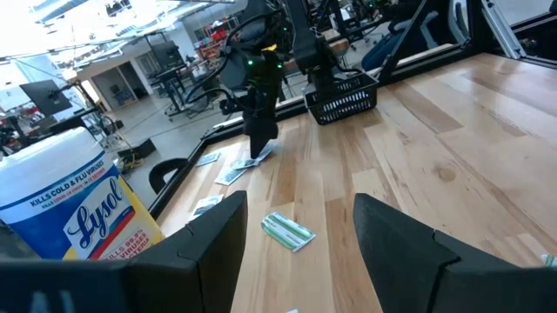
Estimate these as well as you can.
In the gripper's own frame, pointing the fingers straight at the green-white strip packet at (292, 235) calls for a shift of 0.4 centimetres to the right and 15.7 centimetres down.
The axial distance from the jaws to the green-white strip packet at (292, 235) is 20.6 centimetres.
